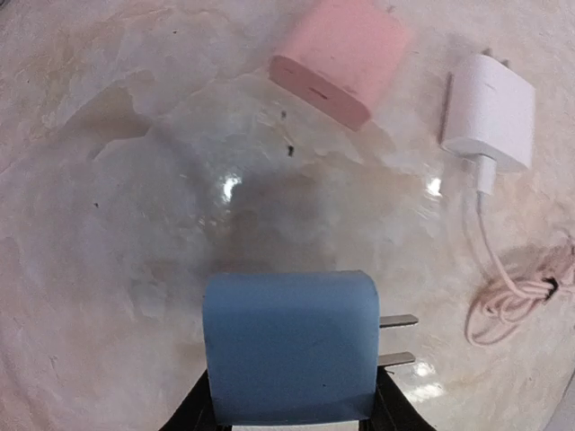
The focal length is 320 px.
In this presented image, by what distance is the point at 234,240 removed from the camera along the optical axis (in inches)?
4.92

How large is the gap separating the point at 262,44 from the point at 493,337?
18.9 centimetres

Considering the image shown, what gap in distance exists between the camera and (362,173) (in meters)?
0.13

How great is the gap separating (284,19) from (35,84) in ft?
0.41

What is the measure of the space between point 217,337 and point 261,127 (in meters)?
0.09

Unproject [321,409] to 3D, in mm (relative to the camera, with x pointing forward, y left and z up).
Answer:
(70, -8, -49)

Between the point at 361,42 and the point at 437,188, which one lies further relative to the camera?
the point at 437,188

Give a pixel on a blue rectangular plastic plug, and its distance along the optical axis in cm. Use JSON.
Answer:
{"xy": [289, 346], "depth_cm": 6.9}

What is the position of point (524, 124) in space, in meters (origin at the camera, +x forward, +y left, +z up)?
(0.110, -0.105, 0.041)

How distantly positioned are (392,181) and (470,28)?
0.346ft

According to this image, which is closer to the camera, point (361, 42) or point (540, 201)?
point (361, 42)

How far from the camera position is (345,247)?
0.13 meters

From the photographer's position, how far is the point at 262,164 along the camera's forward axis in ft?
0.41

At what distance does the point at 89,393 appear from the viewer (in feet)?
0.39

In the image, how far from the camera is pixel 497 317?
14.1cm

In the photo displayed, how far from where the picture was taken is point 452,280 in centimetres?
13.7

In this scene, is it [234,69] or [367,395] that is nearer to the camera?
[367,395]

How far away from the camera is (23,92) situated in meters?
0.11
